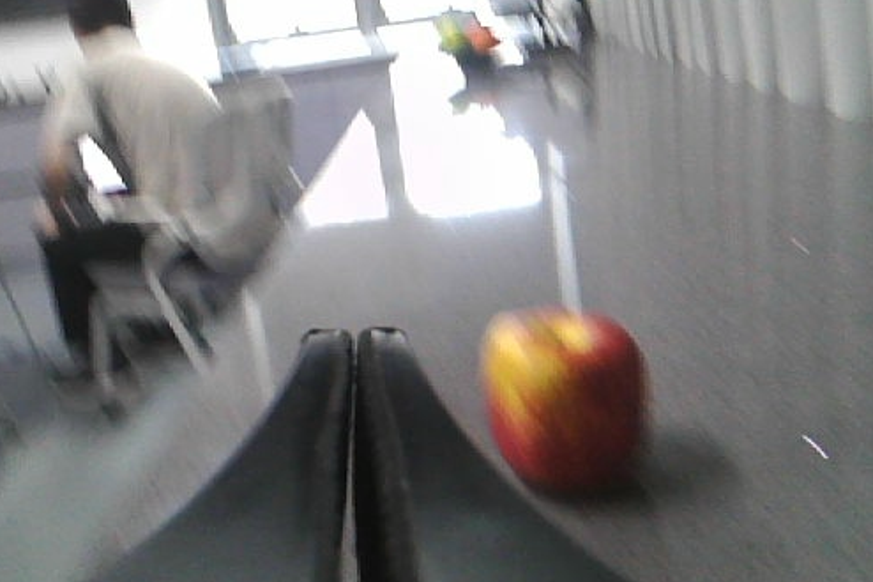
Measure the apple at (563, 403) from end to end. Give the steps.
Actual span ≈ 7.8 cm
Edge pixels: (563, 310), (563, 490)
Span in the image = 490 - 310 = 180 px
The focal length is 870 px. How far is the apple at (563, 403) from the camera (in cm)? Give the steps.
Distance = focal length * actual span / span in the image = 870 * 7.8 / 180 = 37.7 cm
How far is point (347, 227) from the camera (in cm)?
90.5
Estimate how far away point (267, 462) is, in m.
0.09
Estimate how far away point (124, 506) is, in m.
0.43
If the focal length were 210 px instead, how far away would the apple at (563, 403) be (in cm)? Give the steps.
Distance = focal length * actual span / span in the image = 210 * 7.8 / 180 = 9.1 cm
